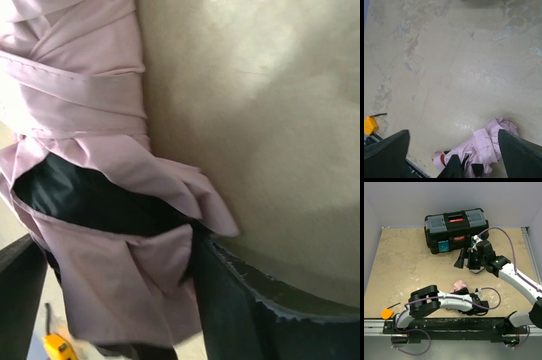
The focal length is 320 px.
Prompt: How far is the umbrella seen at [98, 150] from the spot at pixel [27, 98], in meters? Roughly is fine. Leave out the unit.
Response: 0.03

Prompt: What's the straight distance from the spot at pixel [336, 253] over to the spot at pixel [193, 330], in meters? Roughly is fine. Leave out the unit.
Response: 0.06

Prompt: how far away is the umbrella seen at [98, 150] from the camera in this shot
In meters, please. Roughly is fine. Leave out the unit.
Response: 0.11

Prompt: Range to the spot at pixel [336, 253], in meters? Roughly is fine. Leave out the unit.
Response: 0.11

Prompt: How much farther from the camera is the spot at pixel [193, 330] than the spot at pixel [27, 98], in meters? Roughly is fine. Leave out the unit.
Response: 0.03

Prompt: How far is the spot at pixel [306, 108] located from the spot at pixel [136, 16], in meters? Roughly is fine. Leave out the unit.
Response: 0.07

